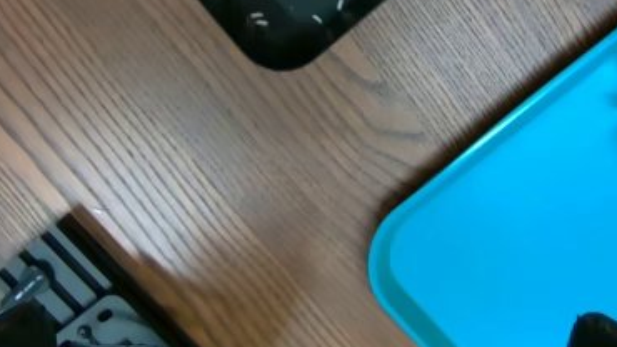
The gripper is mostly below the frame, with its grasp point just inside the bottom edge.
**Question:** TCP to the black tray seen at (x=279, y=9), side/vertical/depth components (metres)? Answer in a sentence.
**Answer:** It needs 0.018 metres to the left, 0.005 metres up and 0.232 metres forward.

